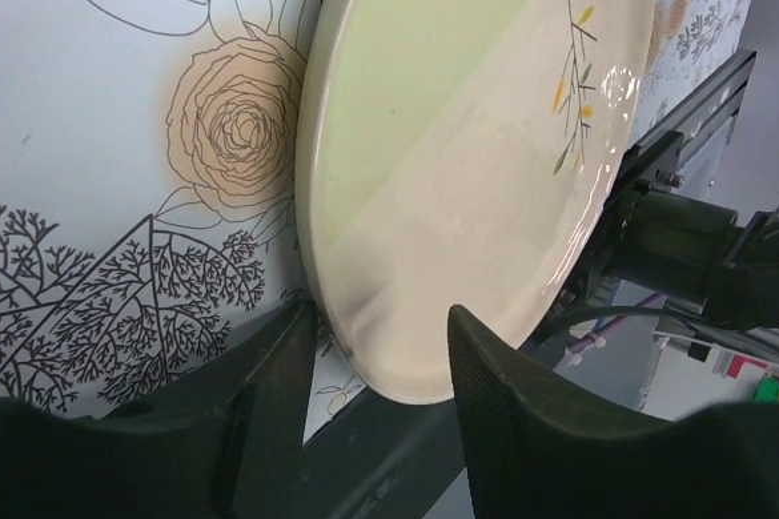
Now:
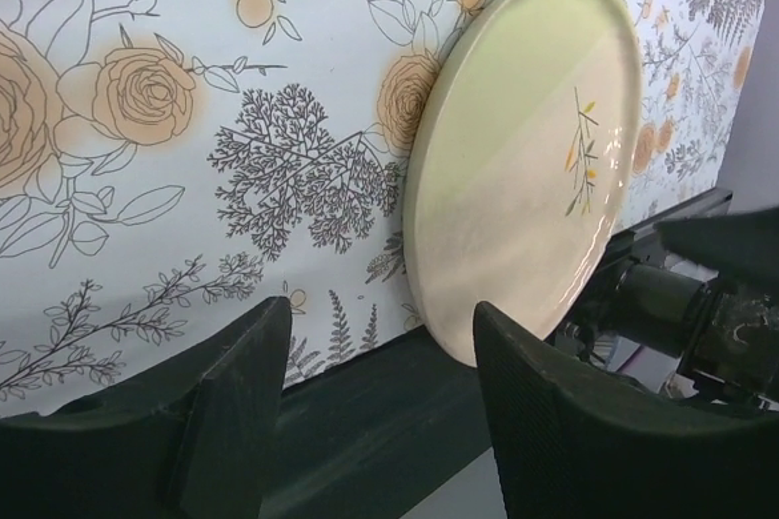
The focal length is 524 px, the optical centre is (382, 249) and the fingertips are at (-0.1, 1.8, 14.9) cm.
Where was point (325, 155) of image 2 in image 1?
[83, 284]
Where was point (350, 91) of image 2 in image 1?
[91, 160]
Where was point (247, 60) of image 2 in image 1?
out of view
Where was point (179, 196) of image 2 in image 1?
out of view
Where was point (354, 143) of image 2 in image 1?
[142, 238]
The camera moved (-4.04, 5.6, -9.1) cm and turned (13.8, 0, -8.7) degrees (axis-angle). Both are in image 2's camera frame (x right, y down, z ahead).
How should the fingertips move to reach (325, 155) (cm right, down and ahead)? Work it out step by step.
Match in image 1: (83, 284)
Lens distortion: small
Corrected for the turn = (83, 284) rotated by (-13.8, 0, 8.7) degrees = (61, 366)
Parallax in x = 61 - 325 = -264 px
Pixels from centre = 61 - 382 = -321 px
Depth = (focal length * move right - pixels from centre * move ahead) / parallax = (524 * (-4.04) - (-321) * (-9.1)) / (-264) = (-2116.96 - 2921.1) / (-264) = -5038.06 / (-264) = 19.1 cm
Right of the camera = (x - centre x) * depth / focal length = (325 - 382) * 19.1 / 524 = -2.1 cm
Down from the camera = (y - centre y) * depth / focal length = (155 - 249) * 19.1 / 524 = -3.4 cm
Offset = (right, down, depth) - fingertips = (-2.1, -3.4, 19.1) - (-0.1, 1.8, 14.9) = (-2.0, -5.2, 4.2) cm
Is that point where the fingertips would close? no
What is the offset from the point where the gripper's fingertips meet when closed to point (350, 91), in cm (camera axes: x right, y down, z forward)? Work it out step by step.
Match in image 1: (91, 160)
Lens distortion: small
Corrected for the turn = (91, 160) rotated by (-13.8, 0, 8.7) degrees = (104, 245)
Parallax in x = 104 - 350 = -246 px
Pixels from centre = 104 - 382 = -278 px
Depth = (focal length * move right - pixels from centre * move ahead) / parallax = (524 * (-4.04) - (-278) * (-9.1)) / (-246) = (-2116.96 - 2529.8) / (-246) = -4646.76 / (-246) = 18.9 cm
Right of the camera = (x - centre x) * depth / focal length = (350 - 382) * 18.9 / 524 = -1.2 cm
Down from the camera = (y - centre y) * depth / focal length = (91 - 249) * 18.9 / 524 = -5.7 cm
Offset = (right, down, depth) - fingertips = (-1.2, -5.7, 18.9) - (-0.1, 1.8, 14.9) = (-1.1, -7.5, 4.0) cm
Is that point where the fingertips would close? no
